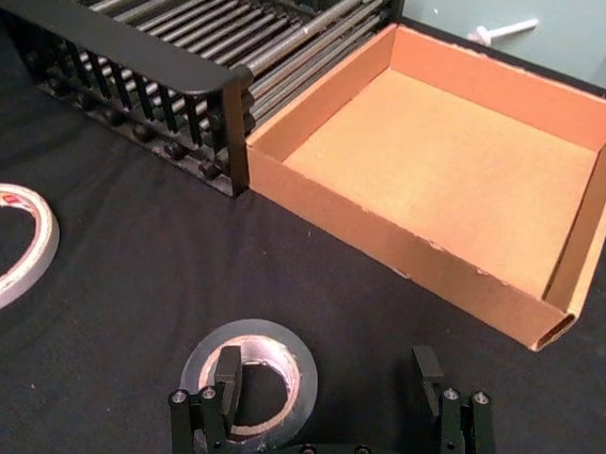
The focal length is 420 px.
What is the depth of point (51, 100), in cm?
33.6
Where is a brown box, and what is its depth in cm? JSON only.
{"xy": [466, 168], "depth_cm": 30.6}
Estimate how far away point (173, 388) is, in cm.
20.1
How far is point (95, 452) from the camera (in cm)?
18.2
